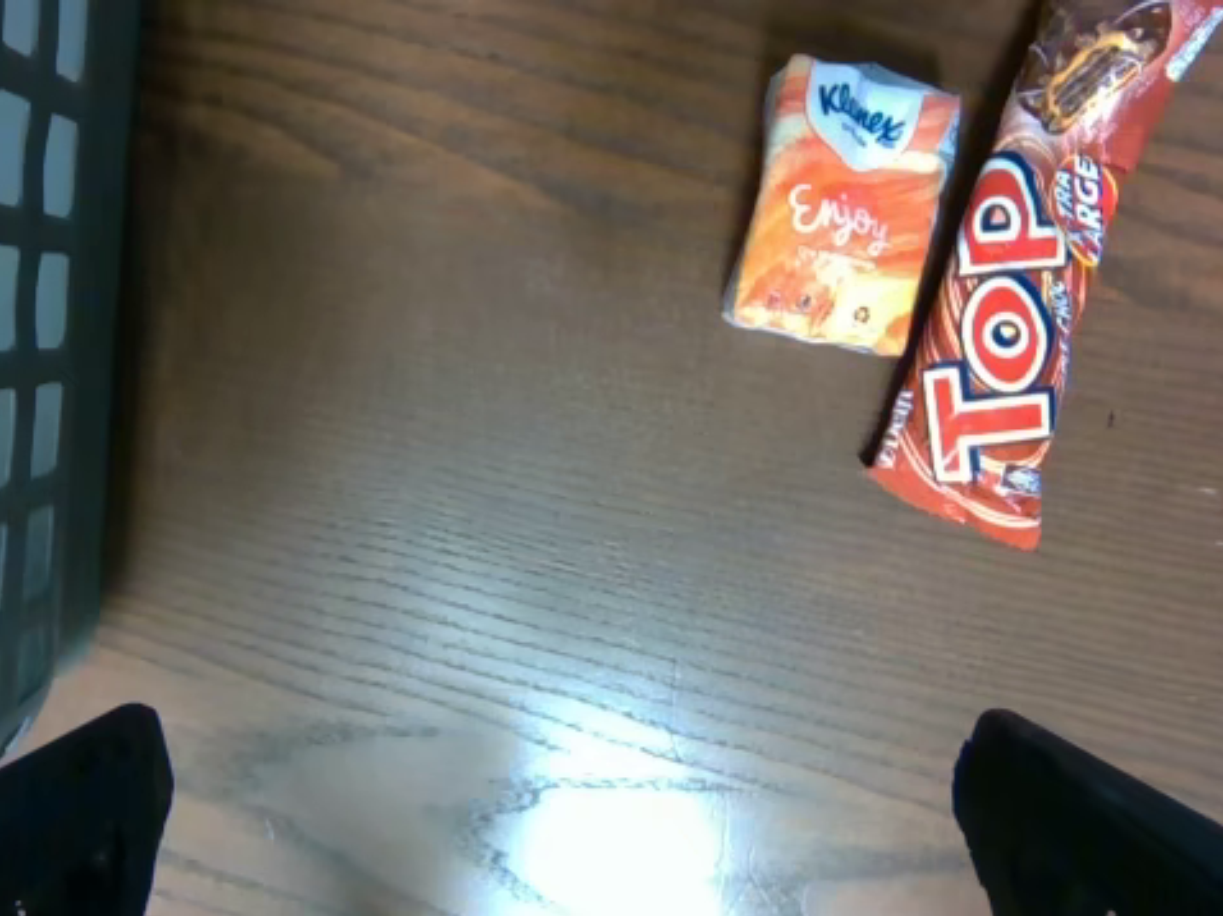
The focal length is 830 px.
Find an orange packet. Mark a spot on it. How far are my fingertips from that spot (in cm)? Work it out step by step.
Where the fingertips would meet: at (549, 755), depth ~ 9.5 cm
Orange packet: at (860, 124), depth ~ 22.4 cm
Ahead = object depth - fingertip depth = 22.4 - 9.5 = 12.9 cm
Right of the fingertips ~ 8.3 cm
Down from the fingertips ~ -12.5 cm
Total distance = sqrt(ahead**2 + right**2 + down**2) = sqrt(12.9**2 + 8.3**2 + (-12.5)**2) = 19.8 cm
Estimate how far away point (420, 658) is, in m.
0.290
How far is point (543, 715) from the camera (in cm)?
28.9
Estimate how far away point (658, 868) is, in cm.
29.3
